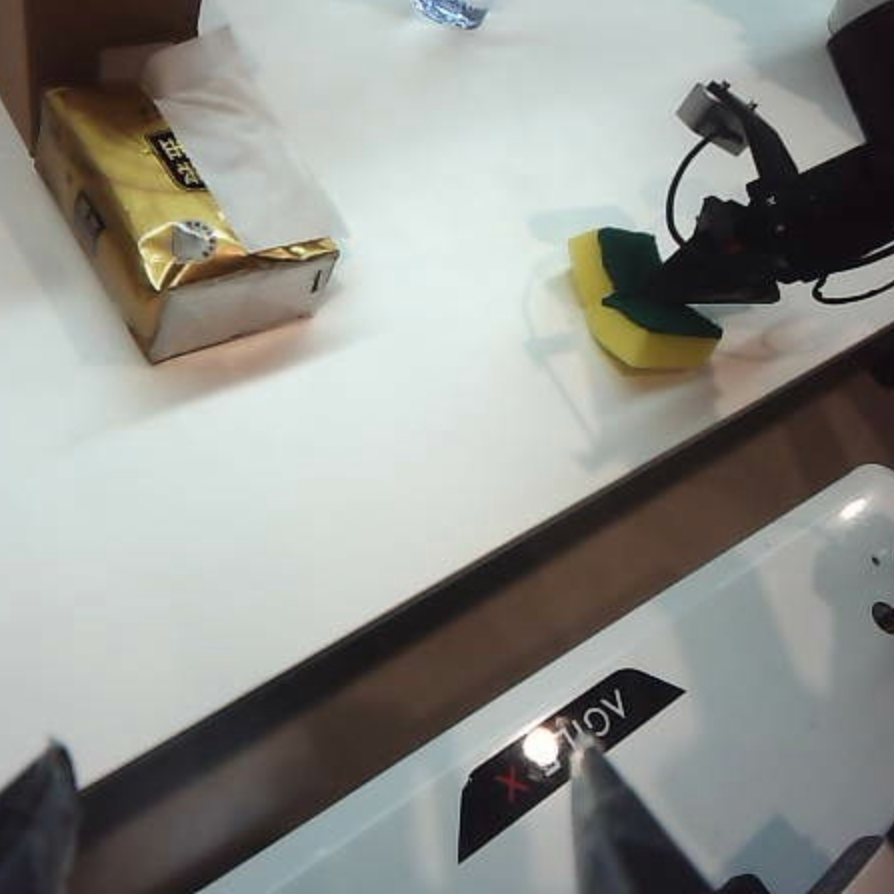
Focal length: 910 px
Which way should the wrist camera pan, left or right, to bring the brown cardboard box near (41, 3) to the middle of the image?
Answer:
left
From which side should air be blown at the tissue pack near (175, 265) to move it away from the photo's middle, left or right?
Answer:
right
